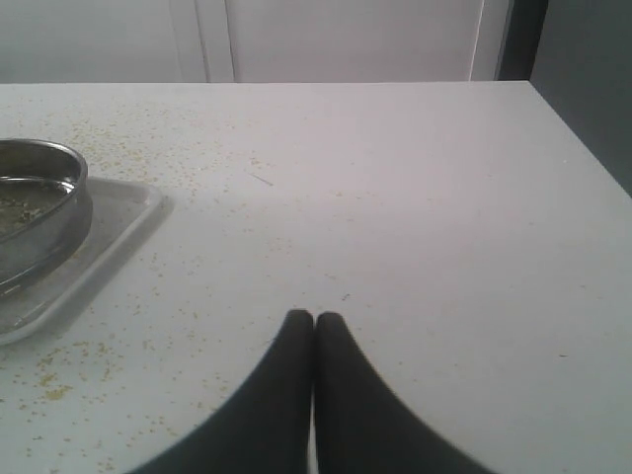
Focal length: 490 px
Query: Please give distance of the spot at pixel x=78, y=371 from the spot at pixel x=63, y=176.
Options: 20.2 cm | 40.9 cm | 10.0 cm | 82.9 cm
Result: 20.2 cm
Query: Taking depth into account, what's the distance between the spot at pixel x=469, y=63 and the spot at pixel x=320, y=330?
Options: 22.9 cm | 44.0 cm | 84.5 cm
Result: 84.5 cm
Query: Need the farther of the spot at pixel x=433, y=276 and the spot at pixel x=469, y=63 from the camera.
Options: the spot at pixel x=469, y=63 | the spot at pixel x=433, y=276
Result: the spot at pixel x=469, y=63
Query: In this picture, how far from the camera is the spot at pixel x=320, y=330?
Options: 6.1 cm | 19.6 cm | 35.1 cm | 10.9 cm
Result: 10.9 cm
Query: Judging from the image, how far is the spot at pixel x=37, y=135 from the spot at pixel x=433, y=276?
Options: 26.8 cm | 182.5 cm | 50.8 cm | 96.3 cm
Result: 50.8 cm
Query: Do you think the spot at pixel x=37, y=135 or the spot at pixel x=63, y=176 is closer to the camera?
Options: the spot at pixel x=37, y=135 | the spot at pixel x=63, y=176
Result: the spot at pixel x=63, y=176
